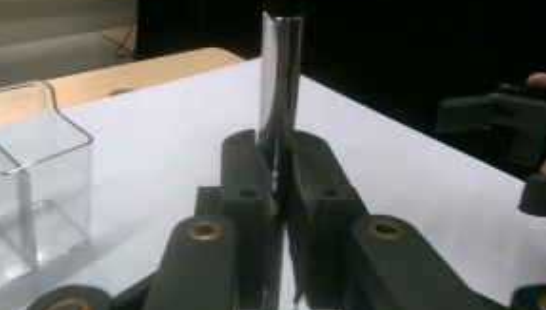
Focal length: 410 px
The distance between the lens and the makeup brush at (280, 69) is 8.2 cm.
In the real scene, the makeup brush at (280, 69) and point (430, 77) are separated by 102.3 cm, point to point.
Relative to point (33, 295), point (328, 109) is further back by 31.8 cm.
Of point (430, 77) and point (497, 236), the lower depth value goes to point (497, 236).
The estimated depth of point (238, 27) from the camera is 138.9 cm.
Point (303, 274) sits 8.3 cm from the camera.
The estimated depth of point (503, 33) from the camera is 89.5 cm.
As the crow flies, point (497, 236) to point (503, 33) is 64.5 cm.
